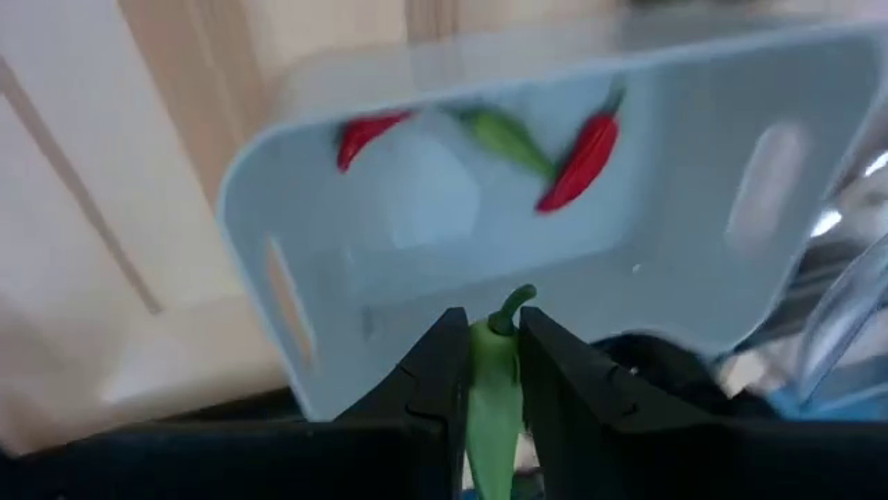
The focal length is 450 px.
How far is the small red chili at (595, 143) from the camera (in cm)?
20.2
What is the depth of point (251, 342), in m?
0.23
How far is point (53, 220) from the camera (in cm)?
16.9
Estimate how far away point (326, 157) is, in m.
0.18
